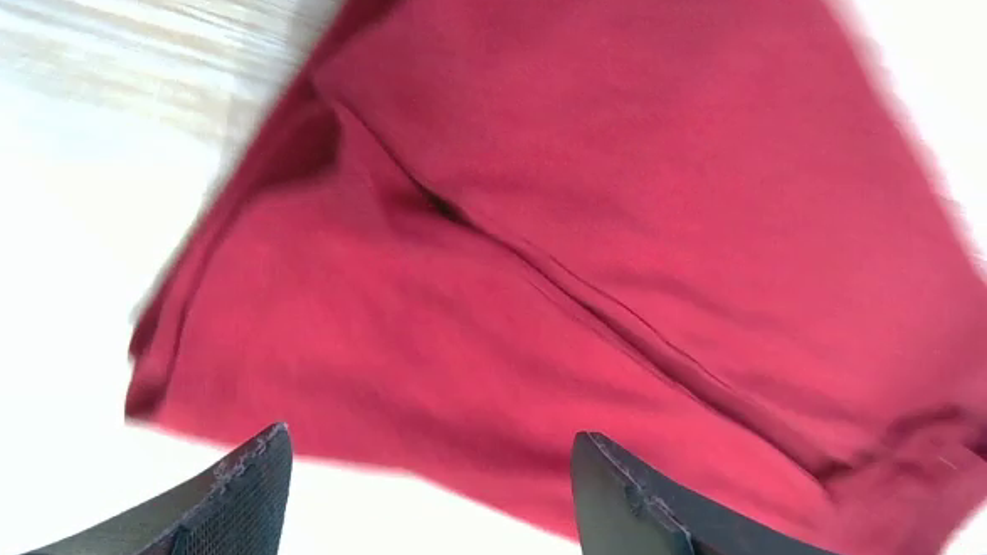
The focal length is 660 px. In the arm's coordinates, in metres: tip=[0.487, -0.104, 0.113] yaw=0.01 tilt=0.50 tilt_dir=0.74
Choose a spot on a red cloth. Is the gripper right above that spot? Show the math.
Red cloth: at (559, 194)
Going straight down, the gripper lands at: (337, 287)
Gap right in the image ~ 0.079 m
Gap up in the image ~ 0.023 m
Image right, in the arm's axes = (cos(yaw), sin(yaw)) = (cos(0.01), sin(0.01)) = (1.000, 0.010)
Image up, in the arm's axes = (-sin(yaw), cos(yaw)) = (-0.010, 1.000)
Move = gap right * image right + gap up * image up = 0.079 * (1.000, 0.010) + 0.023 * (-0.010, 1.000) = (0.079, 0.024) m
Goal = tip + move = (0.487, -0.104) + (0.079, 0.024) = (0.566, -0.080) m
Length of the move = sqrt(0.079**2 + 0.024**2) = 0.083 m
Lined up (within 0.02 m)? 0.083 >= 0.02, so no
